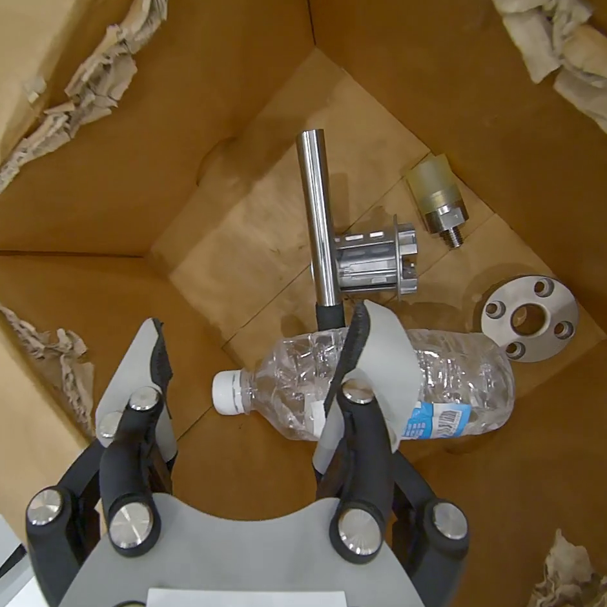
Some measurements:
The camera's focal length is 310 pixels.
Consider two statements: the slotted metal cylinder near x=373, y=262 is to the right of the round flange, and the slotted metal cylinder near x=373, y=262 is to the left of the round flange. Which statement holds, the second claim or the first claim?

the second claim

A lid slides in horizontally and hides the slotted metal cylinder near x=373, y=262 only after hiding the rims. From which side of the image does it enter: right or left?

right

